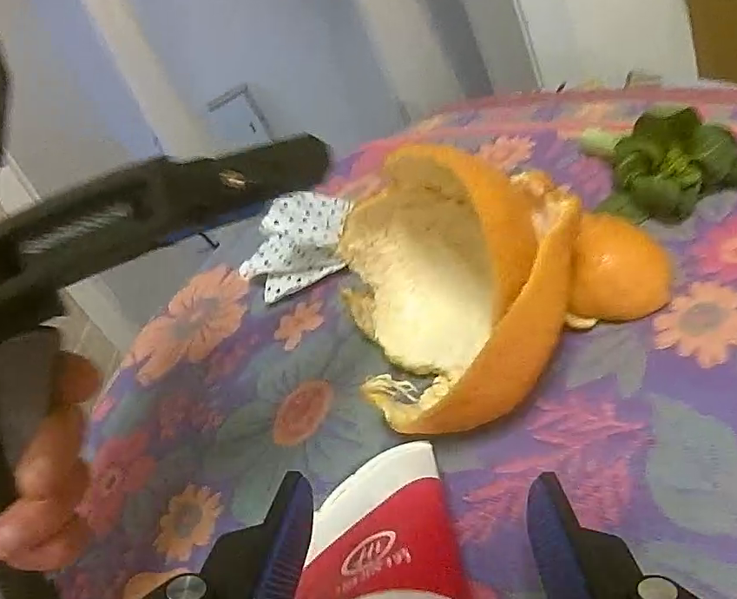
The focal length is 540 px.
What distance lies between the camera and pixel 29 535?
138 mm

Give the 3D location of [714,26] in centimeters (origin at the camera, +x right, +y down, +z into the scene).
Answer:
(44.8, -38.9, 54.3)

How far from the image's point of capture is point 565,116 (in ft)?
1.187

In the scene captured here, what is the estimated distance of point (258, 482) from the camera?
229 mm

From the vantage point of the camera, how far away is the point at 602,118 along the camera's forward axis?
13.29 inches

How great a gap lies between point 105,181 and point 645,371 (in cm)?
18.7

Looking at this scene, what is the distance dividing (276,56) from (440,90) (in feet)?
3.946

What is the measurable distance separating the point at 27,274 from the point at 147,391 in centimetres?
24.3

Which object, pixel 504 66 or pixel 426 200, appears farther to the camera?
pixel 504 66

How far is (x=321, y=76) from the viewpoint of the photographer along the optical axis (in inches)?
78.28

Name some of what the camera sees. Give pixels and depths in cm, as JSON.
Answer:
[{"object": "big orange peel", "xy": [470, 280], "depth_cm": 22.3}, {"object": "dotted paper scrap", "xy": [297, 238], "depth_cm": 30.8}]

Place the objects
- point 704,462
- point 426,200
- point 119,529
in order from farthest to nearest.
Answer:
point 119,529 > point 426,200 > point 704,462

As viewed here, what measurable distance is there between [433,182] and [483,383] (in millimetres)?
76

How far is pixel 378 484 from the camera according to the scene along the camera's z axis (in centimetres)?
17.3

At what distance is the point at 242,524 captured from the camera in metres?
0.213

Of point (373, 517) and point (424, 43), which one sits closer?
point (373, 517)

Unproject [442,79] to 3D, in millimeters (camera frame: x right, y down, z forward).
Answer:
(133, -430, 973)

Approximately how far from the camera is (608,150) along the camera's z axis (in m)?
0.284
